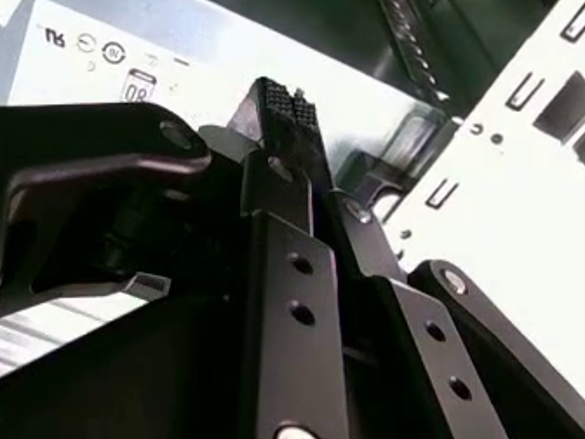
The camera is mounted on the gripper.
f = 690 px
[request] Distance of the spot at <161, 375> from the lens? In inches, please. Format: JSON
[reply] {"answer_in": 3.1}
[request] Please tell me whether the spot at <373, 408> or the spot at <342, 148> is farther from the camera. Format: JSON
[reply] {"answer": "spot at <342, 148>"}
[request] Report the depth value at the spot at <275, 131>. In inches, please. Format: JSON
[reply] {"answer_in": 5.9}
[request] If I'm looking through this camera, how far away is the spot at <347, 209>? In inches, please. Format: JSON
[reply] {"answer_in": 5.4}
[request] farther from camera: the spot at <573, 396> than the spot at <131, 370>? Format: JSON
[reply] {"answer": true}
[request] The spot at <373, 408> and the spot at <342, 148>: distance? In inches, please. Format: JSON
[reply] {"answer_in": 5.3}
